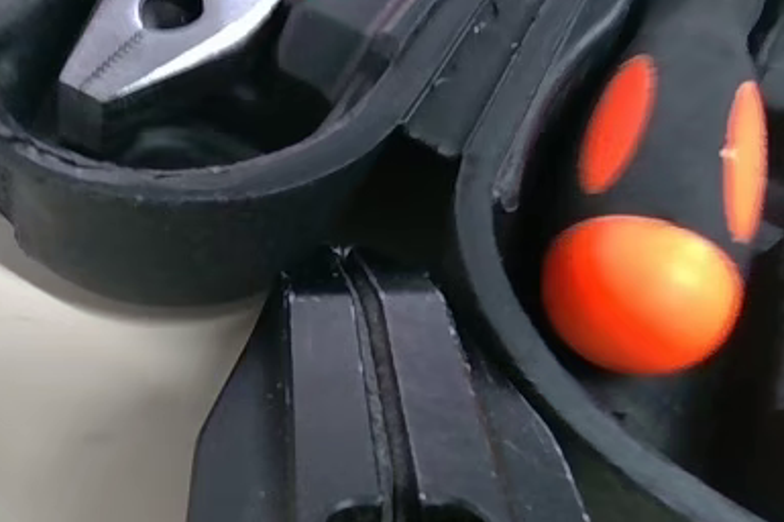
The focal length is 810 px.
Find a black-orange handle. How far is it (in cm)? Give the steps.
Location: (666, 180)
Edge pixels: (583, 136), (764, 176)
Apparent size = √((764 - 583)² + (176 - 136)²) = 185 px
Physical size ≈ 2.3 cm
Depth = focal length × physical size / apparent size = 810 × 2.3 / 185 = 10.1 cm
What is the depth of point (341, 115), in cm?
8.5
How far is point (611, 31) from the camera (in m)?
0.104
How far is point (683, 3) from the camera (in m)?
0.113
